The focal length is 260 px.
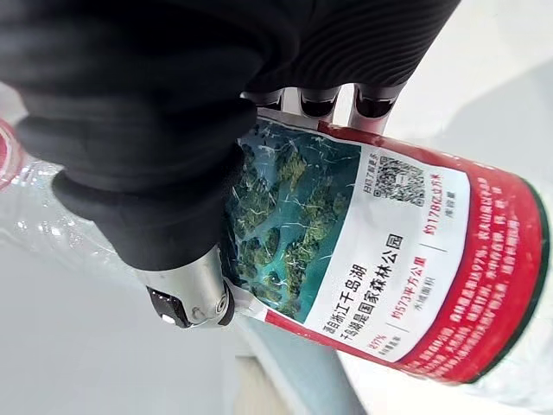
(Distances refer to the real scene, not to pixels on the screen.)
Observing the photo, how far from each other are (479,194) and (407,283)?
3.2 cm

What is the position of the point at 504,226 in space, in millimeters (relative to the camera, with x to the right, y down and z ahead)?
(63, 2, 70)

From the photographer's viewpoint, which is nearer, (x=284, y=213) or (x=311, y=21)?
(x=311, y=21)

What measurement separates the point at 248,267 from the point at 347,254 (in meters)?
0.03

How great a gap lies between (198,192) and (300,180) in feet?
0.11

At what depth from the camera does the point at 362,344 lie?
0.08 meters

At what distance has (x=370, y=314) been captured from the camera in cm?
7.4

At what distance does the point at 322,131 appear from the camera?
85 millimetres

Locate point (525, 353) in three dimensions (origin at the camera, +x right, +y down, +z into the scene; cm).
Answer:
(12.3, 6.5, 12.3)

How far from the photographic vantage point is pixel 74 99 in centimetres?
4.0

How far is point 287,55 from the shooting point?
54mm

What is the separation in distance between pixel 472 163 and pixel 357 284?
0.175 ft

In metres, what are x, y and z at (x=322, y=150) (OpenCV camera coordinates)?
(0.016, -0.020, 0.080)

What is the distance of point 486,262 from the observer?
68 millimetres

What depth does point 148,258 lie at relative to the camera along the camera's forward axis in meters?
0.06

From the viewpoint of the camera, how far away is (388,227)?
7.1cm

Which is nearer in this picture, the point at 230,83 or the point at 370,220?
the point at 230,83

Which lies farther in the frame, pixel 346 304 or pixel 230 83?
pixel 346 304

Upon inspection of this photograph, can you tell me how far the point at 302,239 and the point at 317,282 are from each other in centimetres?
1.3

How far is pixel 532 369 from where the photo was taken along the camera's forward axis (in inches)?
4.75
